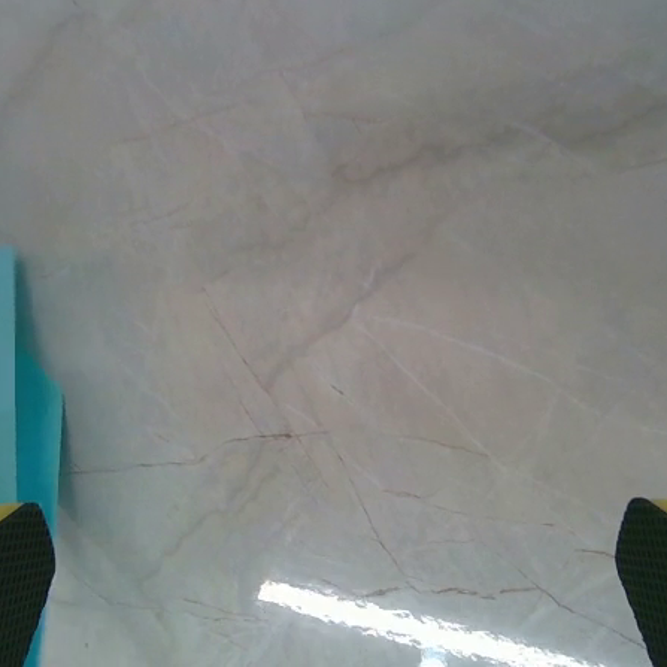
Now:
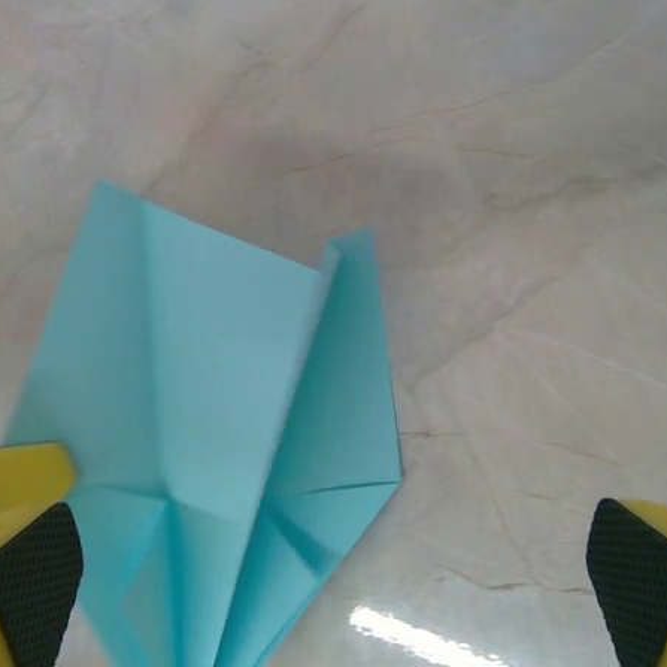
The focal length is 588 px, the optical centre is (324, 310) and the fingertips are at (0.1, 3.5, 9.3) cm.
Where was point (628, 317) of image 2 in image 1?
[489, 296]
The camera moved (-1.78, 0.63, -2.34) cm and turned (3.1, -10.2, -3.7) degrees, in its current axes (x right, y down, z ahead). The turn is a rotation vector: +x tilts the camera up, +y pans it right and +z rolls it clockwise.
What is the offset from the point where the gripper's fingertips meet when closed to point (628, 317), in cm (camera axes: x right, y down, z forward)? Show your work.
In image 1: (489, 296)
Lens distortion: small
Without the rotation = (489, 296) rotated by (-3.1, 10.2, 3.7) degrees = (609, 343)
Parallax in y = 343 - 317 = 26 px
Pixels from centre = 343 - 310 = 33 px
Depth = (focal length × move down - pixels from centre × move ahead) / parallax = (588 × 0.63 - 33 × (-2.34)) / 26 = (370.44 - (-77.22)) / 26 = 447.66 / 26 = 17.2 cm
Right of the camera = (x - centre x) × depth / focal length = (628 - 324) × 17.2 / 588 = 8.9 cm
Down from the camera = (y - centre y) × depth / focal length = (317 - 310) × 17.2 / 588 = 0.2 cm
Offset = (right, down, depth) - fingertips = (8.9, 0.2, 17.2) - (0.1, 3.5, 9.3) = (8.8, -3.3, 7.9) cm
Is that point where the fingertips would close? no
